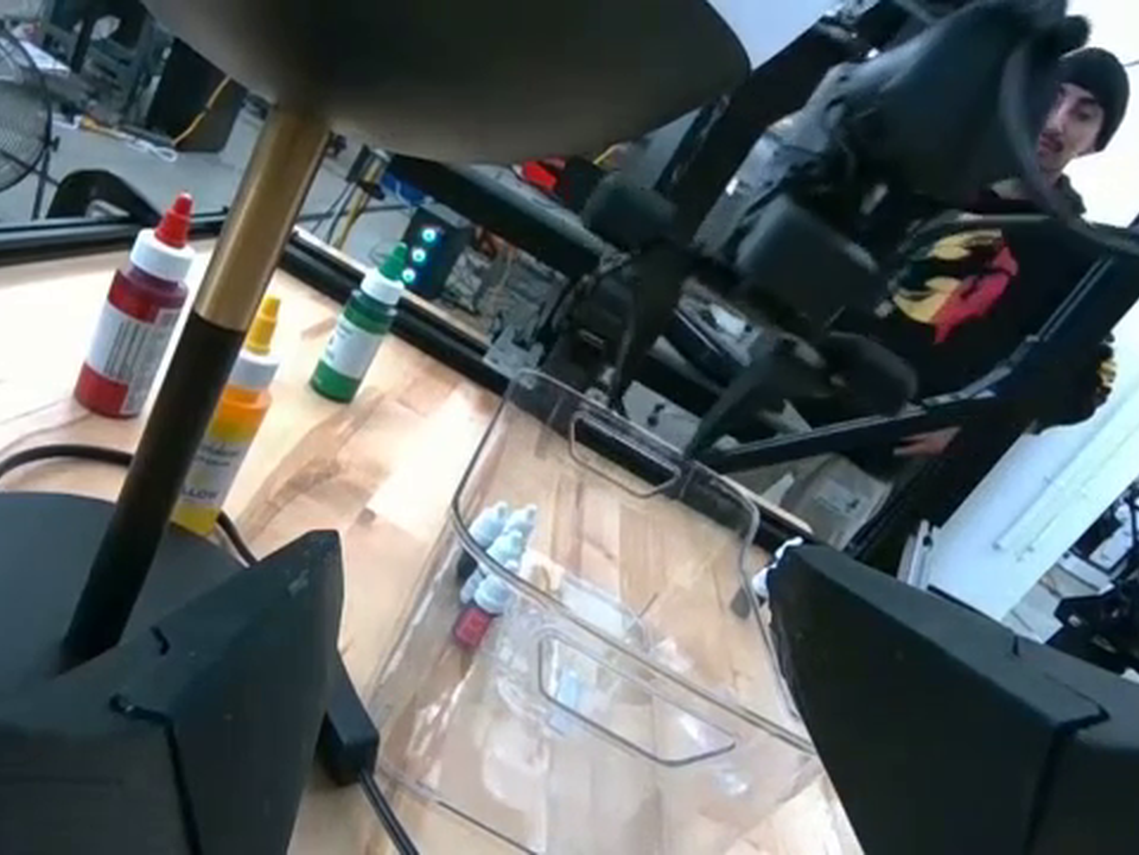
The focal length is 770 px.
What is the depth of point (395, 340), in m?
0.768
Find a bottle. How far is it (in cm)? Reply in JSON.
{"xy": [148, 293], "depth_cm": 39.1}
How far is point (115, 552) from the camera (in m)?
0.217
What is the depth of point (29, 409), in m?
0.387
